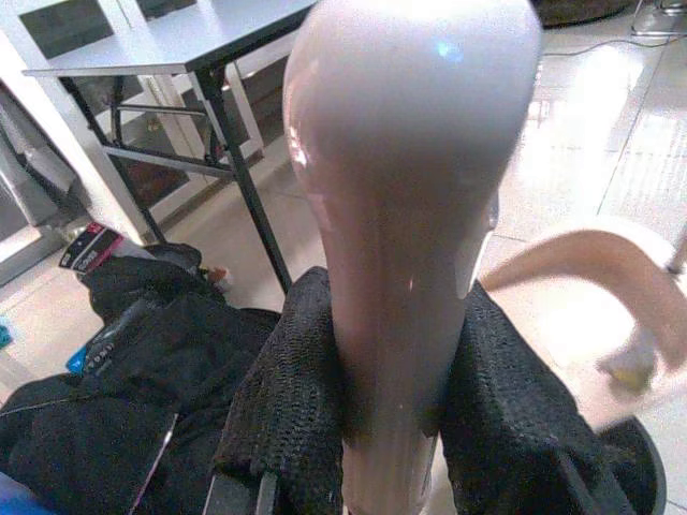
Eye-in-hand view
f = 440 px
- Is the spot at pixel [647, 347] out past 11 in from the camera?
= Yes.
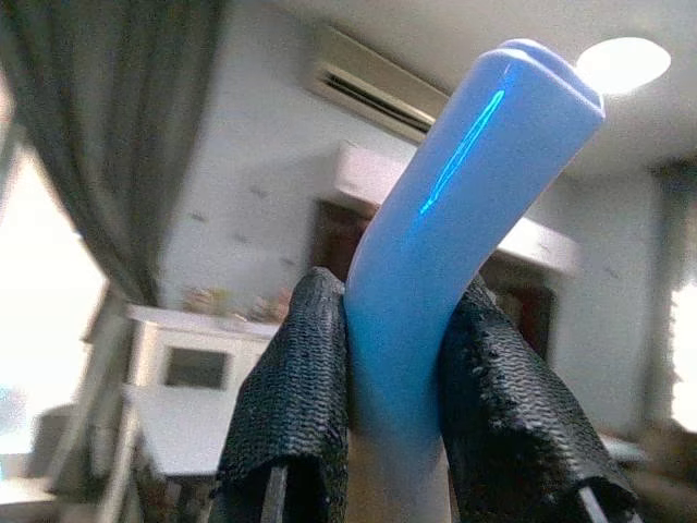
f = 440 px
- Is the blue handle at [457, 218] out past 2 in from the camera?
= Yes.
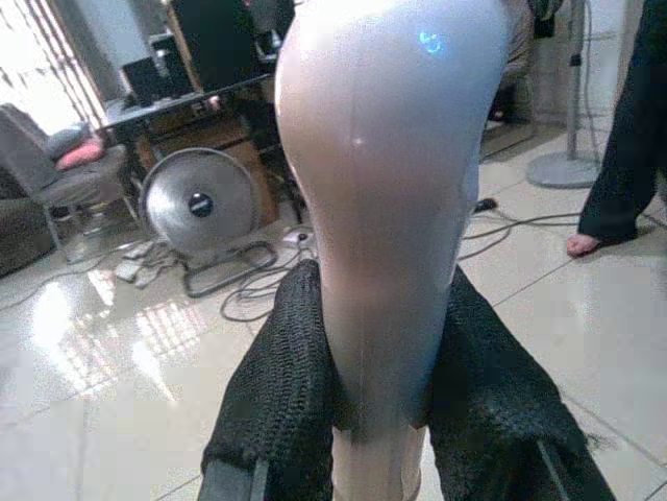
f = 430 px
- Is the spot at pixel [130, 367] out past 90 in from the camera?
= No.
